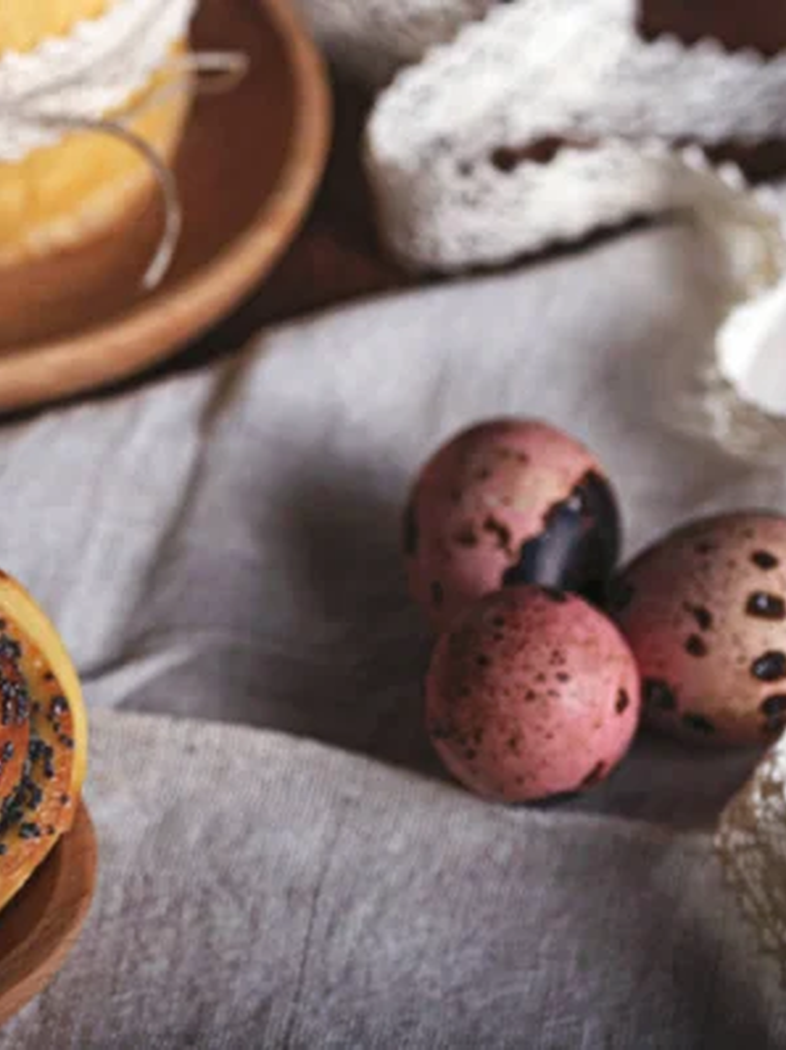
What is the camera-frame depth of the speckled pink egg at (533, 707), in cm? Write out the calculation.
Edge pixels: (424, 694), (641, 694)
Real size parallel to the image plane ≈ 2.8 cm
Size in pixels = 641 − 424 = 217 px
Focal length ≈ 3630 px
Distance = focal length × real size / size in pixels = 3630 × 2.8 / 217 = 46.8 cm
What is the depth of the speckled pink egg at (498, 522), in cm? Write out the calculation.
Edge pixels: (401, 522), (622, 522)
Real size parallel to the image plane ≈ 3.0 cm
Size in pixels = 622 − 401 = 221 px
Distance = focal length × real size / size in pixels = 3630 × 3.0 / 221 = 49.3 cm
